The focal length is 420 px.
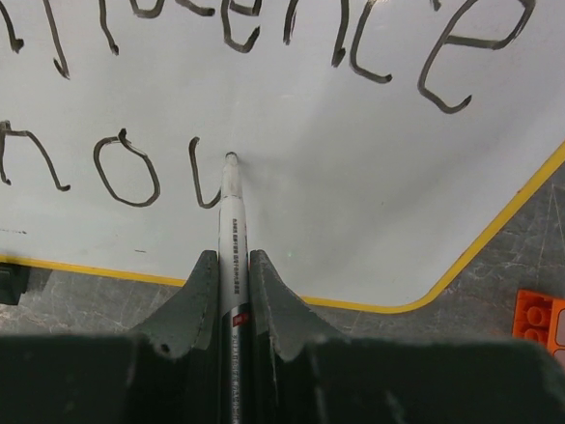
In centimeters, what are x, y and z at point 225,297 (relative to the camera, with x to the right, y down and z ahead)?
(-1.3, 2.0, 9.6)

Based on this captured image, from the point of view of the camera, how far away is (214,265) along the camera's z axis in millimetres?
120

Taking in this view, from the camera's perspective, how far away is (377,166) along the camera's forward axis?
0.597 feet

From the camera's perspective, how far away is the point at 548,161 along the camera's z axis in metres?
0.18

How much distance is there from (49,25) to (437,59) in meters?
0.13

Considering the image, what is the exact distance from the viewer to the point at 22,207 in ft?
0.64

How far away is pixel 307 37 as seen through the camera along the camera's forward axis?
141 millimetres

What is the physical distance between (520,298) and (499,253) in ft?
0.12

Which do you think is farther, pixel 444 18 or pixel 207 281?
pixel 444 18

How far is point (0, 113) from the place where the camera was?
0.519 feet

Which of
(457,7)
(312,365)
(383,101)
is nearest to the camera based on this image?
(312,365)

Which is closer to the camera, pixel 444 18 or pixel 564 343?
pixel 444 18

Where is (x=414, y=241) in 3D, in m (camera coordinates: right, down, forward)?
(0.066, 0.015, 0.218)

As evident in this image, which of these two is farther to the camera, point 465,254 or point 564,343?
point 564,343

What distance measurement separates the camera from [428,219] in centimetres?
20.6

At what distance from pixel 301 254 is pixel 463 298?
15.4cm

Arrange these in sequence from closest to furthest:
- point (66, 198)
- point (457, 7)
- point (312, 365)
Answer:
point (312, 365), point (457, 7), point (66, 198)

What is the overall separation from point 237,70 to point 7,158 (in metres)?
0.11

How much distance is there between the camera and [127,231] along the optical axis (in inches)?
8.28

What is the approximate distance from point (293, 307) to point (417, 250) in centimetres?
14.8

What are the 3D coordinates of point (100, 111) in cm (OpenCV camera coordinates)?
(-7.2, -4.0, 15.9)

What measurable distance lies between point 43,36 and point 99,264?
0.13 m

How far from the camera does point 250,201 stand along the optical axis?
7.72 inches
